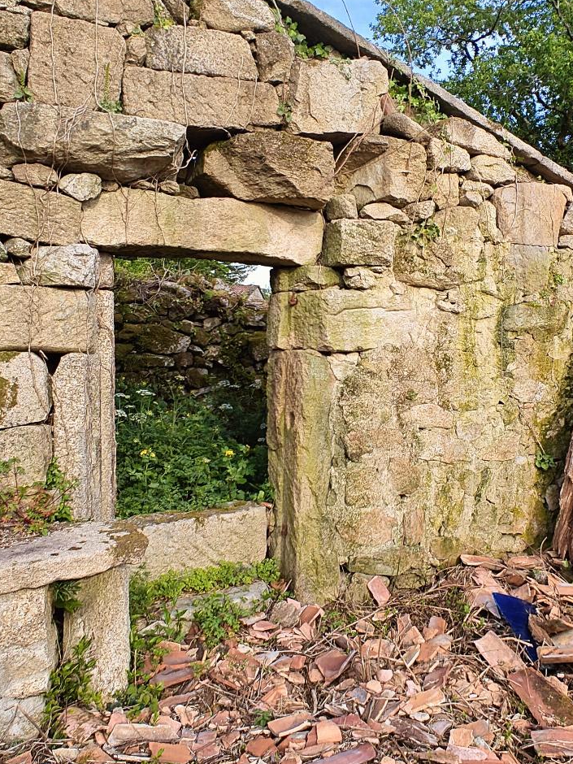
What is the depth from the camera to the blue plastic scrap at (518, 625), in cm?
329.9
